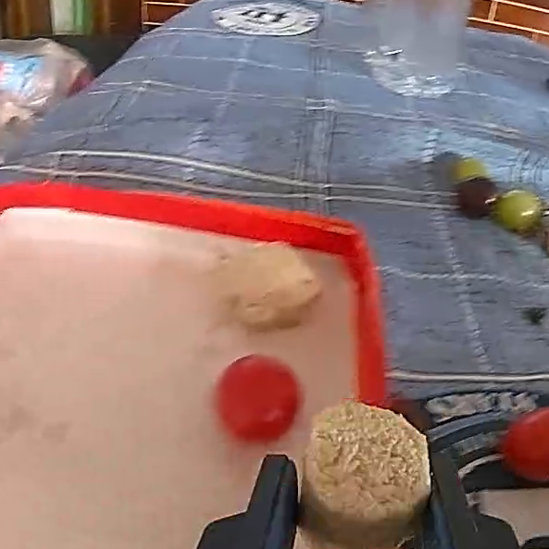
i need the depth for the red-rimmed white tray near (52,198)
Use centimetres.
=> 26.3 cm
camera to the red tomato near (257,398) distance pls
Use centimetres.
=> 19.9 cm
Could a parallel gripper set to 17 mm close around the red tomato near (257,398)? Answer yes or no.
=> no
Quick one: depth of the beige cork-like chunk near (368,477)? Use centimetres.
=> 10.4 cm
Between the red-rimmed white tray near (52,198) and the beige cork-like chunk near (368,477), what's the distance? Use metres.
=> 0.245 m
